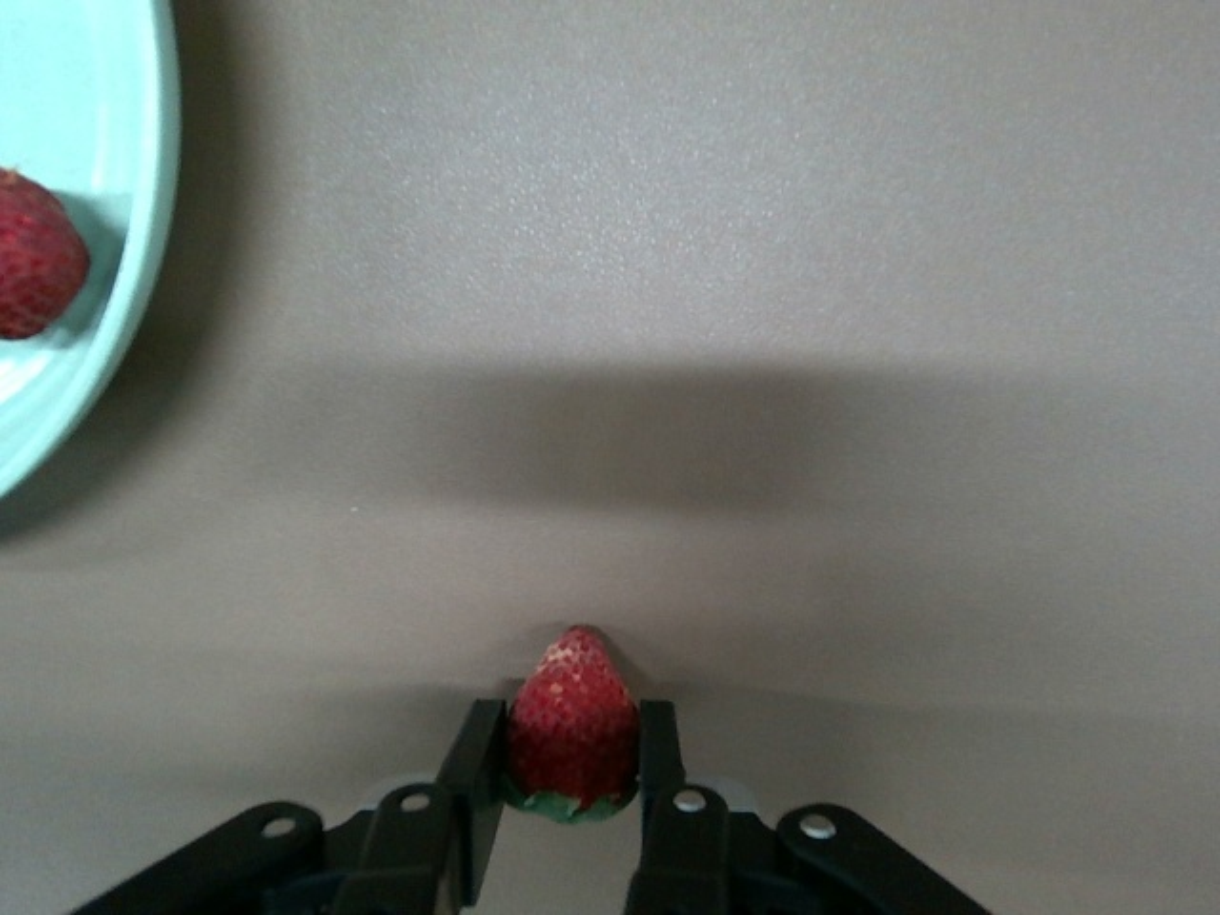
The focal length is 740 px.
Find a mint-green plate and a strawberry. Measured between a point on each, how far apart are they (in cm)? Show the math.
Mint-green plate: at (86, 65), depth ≈ 13.2 cm
Strawberry: at (44, 256), depth ≈ 12.8 cm
Gap in the image plane ≈ 3.6 cm
Depth gap = 13.2 - 12.8 = 0.4 cm
Distance = sqrt(gap in the image plane^2 + depth gap^2) = sqrt(3.6^2 + 0.4^2) = 3.6 cm
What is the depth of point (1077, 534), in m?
0.150
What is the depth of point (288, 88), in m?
0.140
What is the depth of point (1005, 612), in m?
0.154
